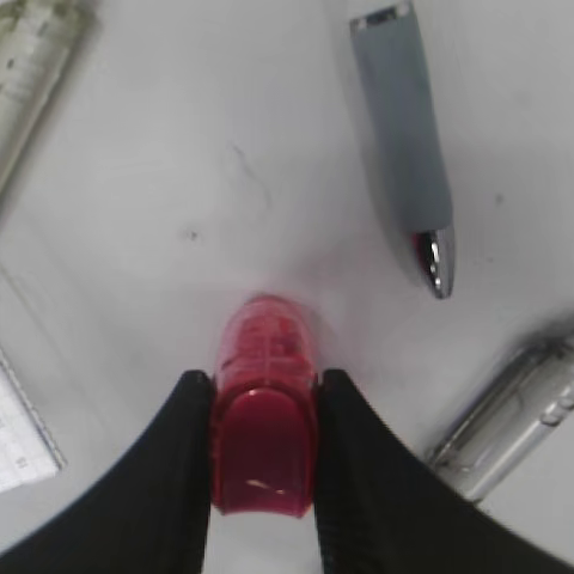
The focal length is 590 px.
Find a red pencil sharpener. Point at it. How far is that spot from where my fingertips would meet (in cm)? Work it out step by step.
Where the fingertips would meet: at (259, 387), depth ≈ 12.1 cm
Red pencil sharpener: at (263, 413), depth ≈ 10.0 cm
Forward = object depth − fingertip depth = 10.0 − 12.1 = -2.1 cm
Right of the fingertips ≈ 0.1 cm
Down from the fingertips ≈ 0.0 cm
Distance = √(forward² + right² + down²) = √((-2.1)² + 0.1² + 0.0²) = 2.1 cm
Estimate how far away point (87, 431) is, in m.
0.145
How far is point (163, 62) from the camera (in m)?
0.114
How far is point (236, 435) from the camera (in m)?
0.100
